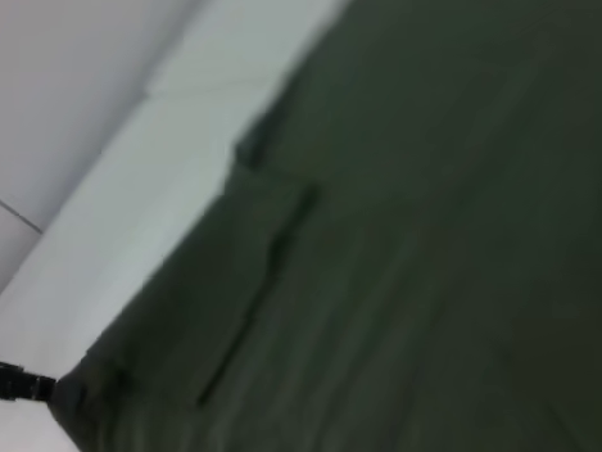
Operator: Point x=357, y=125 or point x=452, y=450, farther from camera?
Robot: Given point x=357, y=125 and point x=452, y=450, the farther one from the lens is point x=357, y=125.
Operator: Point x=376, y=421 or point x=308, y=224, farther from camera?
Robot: Given point x=376, y=421 and point x=308, y=224, the farther one from the lens is point x=308, y=224.
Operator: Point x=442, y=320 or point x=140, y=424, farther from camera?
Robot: Given point x=442, y=320 and point x=140, y=424, the farther one from the lens is point x=140, y=424.
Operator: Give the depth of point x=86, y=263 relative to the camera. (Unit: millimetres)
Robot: The distance from the camera to point x=86, y=263 is 748 millimetres.
